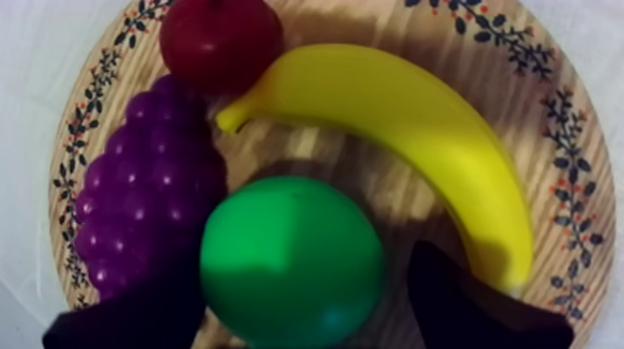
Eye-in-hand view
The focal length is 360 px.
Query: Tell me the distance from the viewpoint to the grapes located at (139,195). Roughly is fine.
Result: around 0.12 m
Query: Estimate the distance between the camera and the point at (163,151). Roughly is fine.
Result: around 0.13 m
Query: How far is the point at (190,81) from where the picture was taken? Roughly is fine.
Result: around 0.13 m
